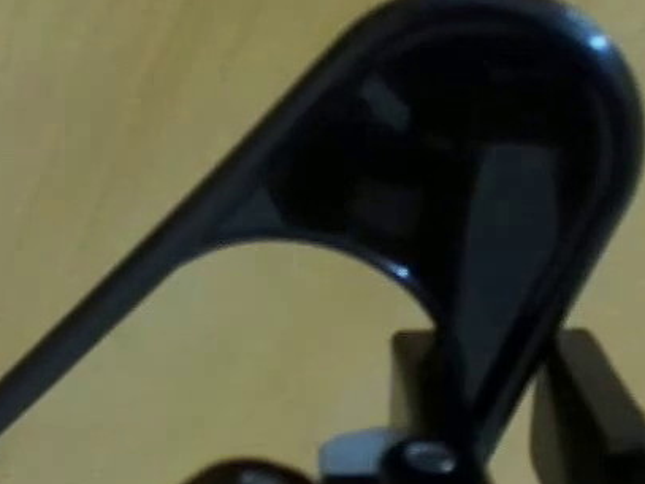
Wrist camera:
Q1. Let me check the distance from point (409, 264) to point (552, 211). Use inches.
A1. Just about 0.7 inches.

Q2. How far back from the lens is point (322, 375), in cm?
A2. It's 24.7 centimeters away.

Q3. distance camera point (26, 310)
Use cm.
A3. I'd estimate 23.9 centimeters.

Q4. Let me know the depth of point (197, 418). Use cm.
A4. 25.1 centimeters, roughly.

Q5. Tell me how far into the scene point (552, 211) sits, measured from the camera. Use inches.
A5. 5.4 inches.

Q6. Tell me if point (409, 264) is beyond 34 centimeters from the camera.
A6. no

